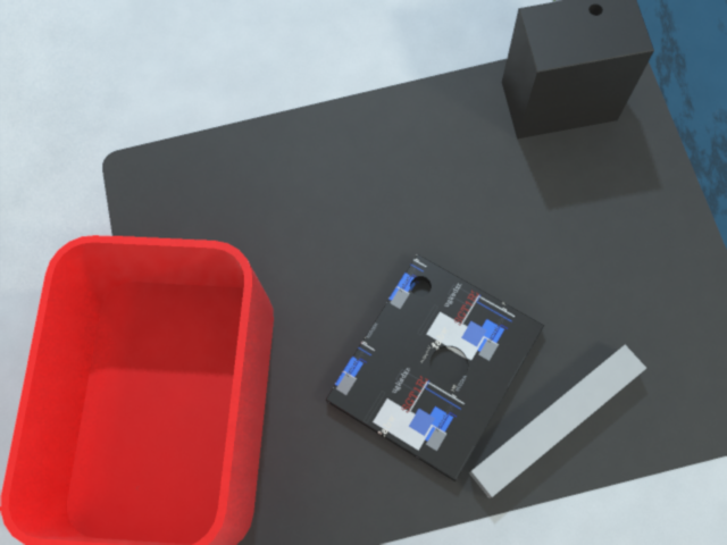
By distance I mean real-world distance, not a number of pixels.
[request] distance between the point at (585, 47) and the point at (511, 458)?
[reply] 220 millimeters
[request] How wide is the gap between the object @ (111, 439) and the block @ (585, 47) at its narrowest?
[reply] 180 millimeters
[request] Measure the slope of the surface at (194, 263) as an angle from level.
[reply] 90 degrees
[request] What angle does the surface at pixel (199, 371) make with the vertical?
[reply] 90 degrees
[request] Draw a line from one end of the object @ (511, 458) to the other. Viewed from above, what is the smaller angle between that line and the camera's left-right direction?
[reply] 38 degrees
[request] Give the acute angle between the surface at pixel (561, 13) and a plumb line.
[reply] 90 degrees
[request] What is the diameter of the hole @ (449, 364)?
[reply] 21 millimeters
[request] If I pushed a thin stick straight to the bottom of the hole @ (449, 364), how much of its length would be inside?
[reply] 4 millimeters
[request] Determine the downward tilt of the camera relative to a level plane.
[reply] 72 degrees
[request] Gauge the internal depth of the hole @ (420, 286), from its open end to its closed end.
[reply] 9 millimeters
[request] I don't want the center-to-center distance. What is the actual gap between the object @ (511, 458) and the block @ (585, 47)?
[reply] 140 millimeters
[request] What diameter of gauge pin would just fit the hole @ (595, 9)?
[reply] 8 millimeters
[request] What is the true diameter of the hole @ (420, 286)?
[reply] 12 millimeters
